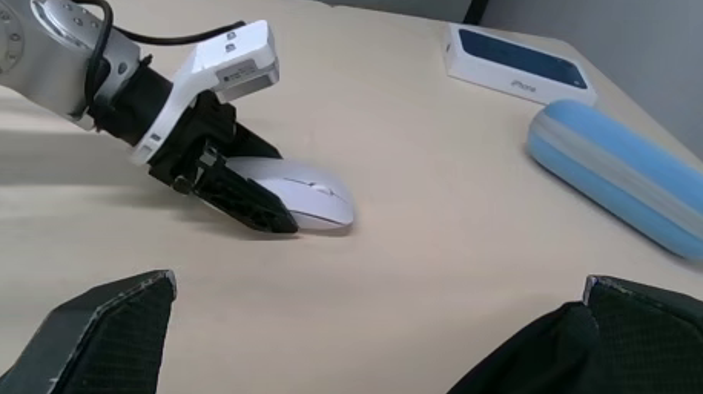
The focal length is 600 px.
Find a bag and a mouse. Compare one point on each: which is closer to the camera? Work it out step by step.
Bag: pixel (640, 183), depth ≈ 51.1 cm
Mouse: pixel (320, 203), depth ≈ 40.5 cm
Depths: 40.5 < 51.1
Closer: mouse
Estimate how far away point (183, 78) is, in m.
0.345
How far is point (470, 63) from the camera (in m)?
0.665
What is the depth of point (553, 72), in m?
0.691
